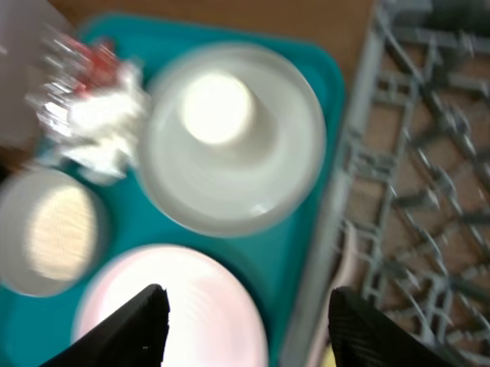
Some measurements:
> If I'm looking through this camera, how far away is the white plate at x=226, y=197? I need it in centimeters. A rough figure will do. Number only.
33
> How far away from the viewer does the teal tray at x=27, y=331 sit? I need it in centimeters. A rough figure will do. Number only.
35
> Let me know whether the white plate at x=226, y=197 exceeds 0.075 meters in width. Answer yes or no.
Yes.
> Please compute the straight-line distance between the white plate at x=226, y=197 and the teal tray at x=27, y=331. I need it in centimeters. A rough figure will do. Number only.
26
